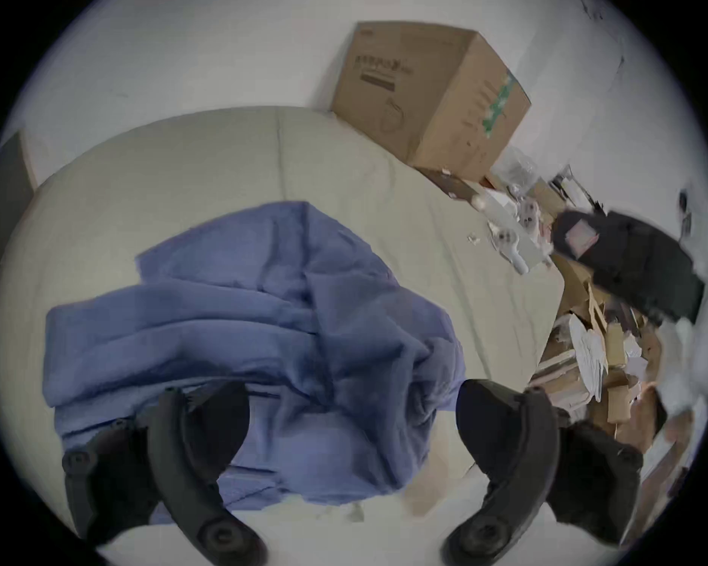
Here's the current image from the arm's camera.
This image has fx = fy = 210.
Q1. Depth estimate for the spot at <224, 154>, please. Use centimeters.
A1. About 33.7 centimeters.

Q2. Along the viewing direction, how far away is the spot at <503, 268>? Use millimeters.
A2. About 418 millimeters.

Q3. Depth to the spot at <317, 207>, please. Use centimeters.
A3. About 31.0 centimeters.

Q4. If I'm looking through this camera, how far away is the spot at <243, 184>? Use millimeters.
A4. About 295 millimeters.

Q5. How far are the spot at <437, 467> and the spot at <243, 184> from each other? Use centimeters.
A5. About 45.9 centimeters.

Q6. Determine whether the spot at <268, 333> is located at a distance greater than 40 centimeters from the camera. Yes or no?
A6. No.

